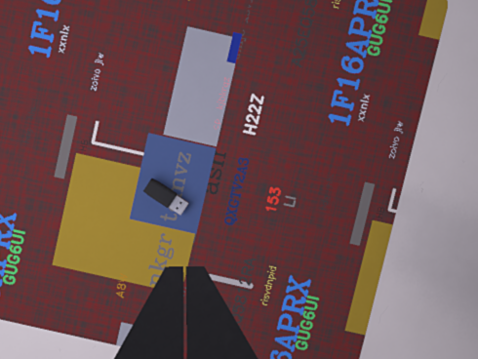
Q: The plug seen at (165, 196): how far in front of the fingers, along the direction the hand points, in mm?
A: Approximately 193 mm.
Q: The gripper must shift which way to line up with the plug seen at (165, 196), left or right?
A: Left.
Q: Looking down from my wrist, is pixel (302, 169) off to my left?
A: No.
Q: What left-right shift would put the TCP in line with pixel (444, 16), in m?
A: Right 0.212 m.
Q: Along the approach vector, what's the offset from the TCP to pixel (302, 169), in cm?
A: Approximately 20.9 cm.
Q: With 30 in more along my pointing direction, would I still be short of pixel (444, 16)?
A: No.
